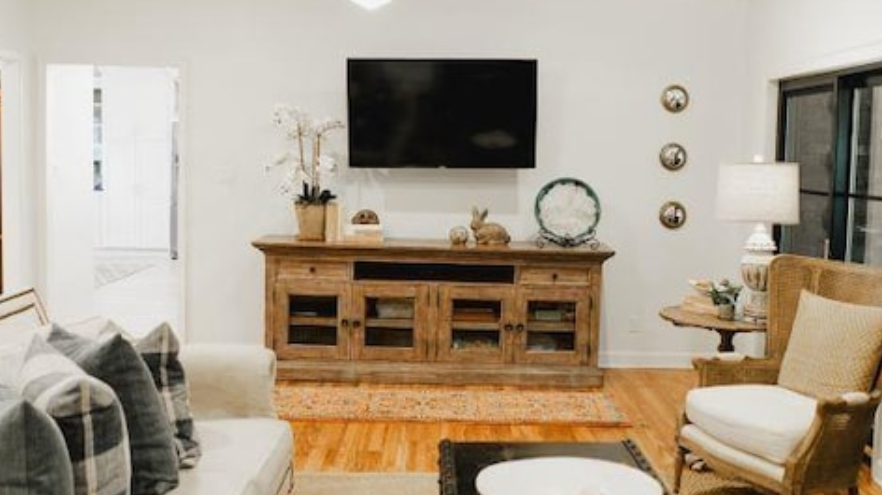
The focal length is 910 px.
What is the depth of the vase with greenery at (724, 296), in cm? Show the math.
Endpoints: (725, 278), (725, 318)
Actual size: about 19.8 cm
Size in pixels = 318 - 278 = 40 px
Depth = focal length * actual size / size in pixels = 910 * 19.8 / 40 = 450.4 cm
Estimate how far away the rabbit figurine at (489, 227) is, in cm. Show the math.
Endpoints: (470, 231), (508, 231)
Actual size: about 23.5 cm
Size in pixels = 508 - 470 = 38 px
Depth = focal length * actual size / size in pixels = 910 * 23.5 / 38 = 562.8 cm
